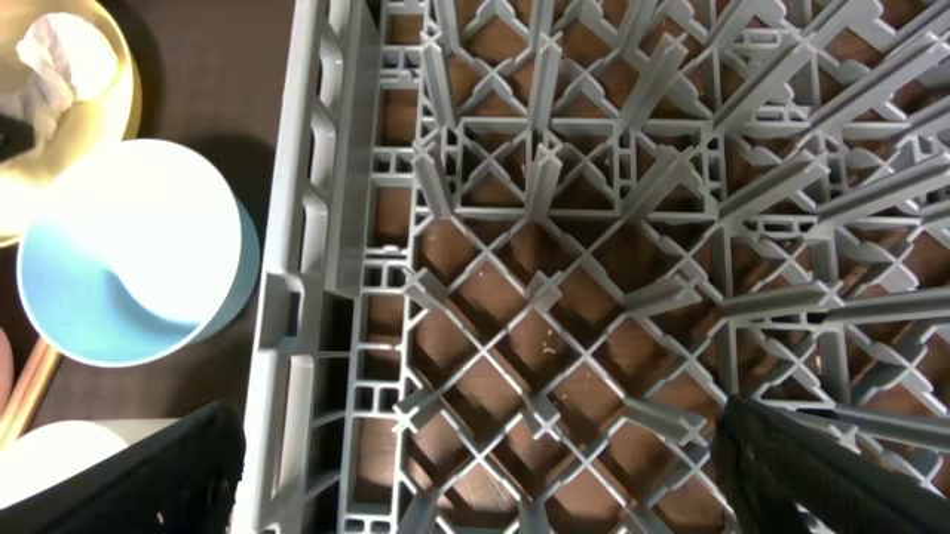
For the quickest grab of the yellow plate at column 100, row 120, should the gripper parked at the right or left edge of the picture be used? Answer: left
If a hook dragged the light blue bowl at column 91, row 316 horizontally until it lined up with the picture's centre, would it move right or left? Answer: right
